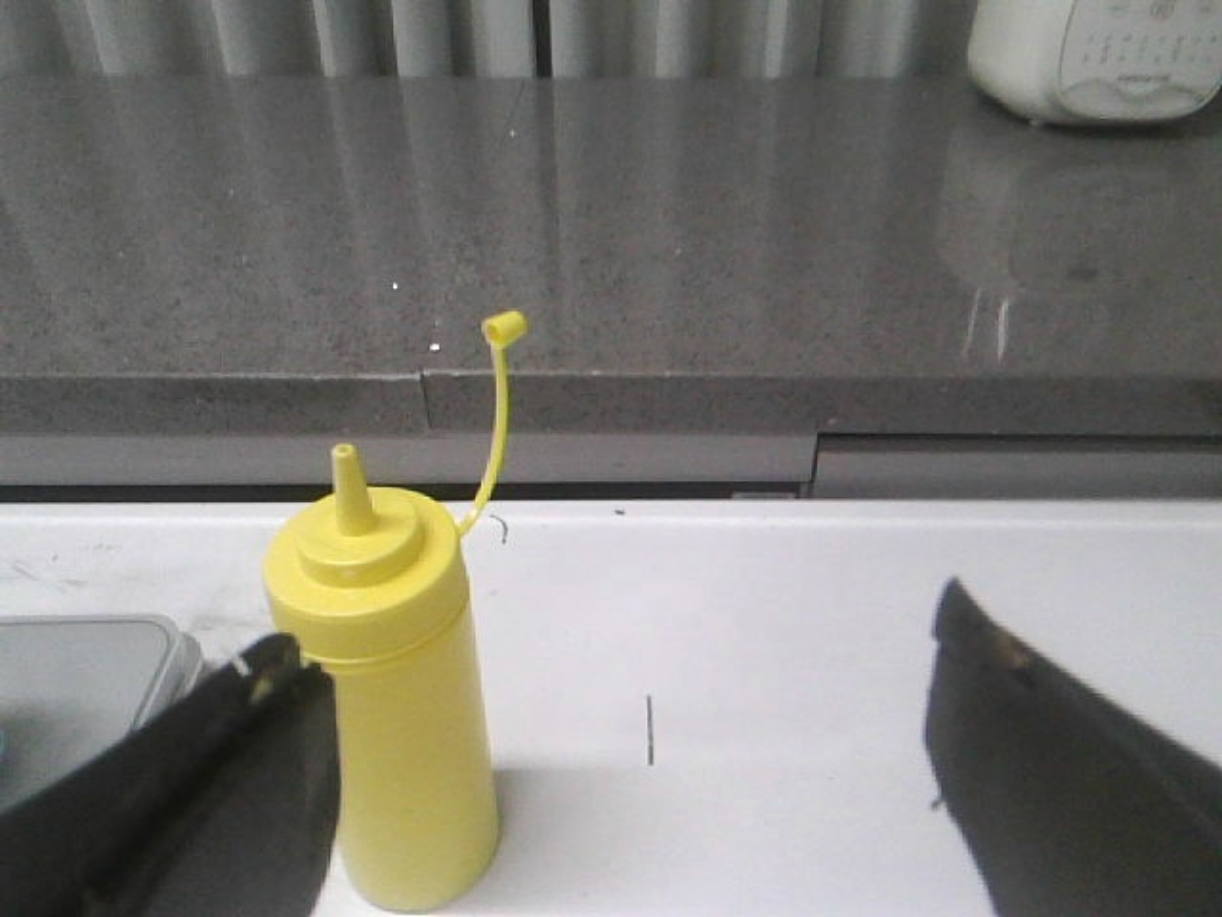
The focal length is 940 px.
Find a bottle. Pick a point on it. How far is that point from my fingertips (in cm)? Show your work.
Where the fingertips would meet: pixel (629, 694), depth ≈ 11.7 cm
Bottle: pixel (363, 572), depth ≈ 27.8 cm
Forward = object depth - fingertip depth = 27.8 - 11.7 = 16.1 cm
Right of the fingertips ≈ -7.4 cm
Down from the fingertips ≈ 0.8 cm
Total distance = √(forward² + right² + down²) = √(16.1² + (-7.4)² + 0.8²) = 17.7 cm
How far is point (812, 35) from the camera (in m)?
1.03
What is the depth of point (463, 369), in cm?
52.0
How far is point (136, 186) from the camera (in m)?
0.76
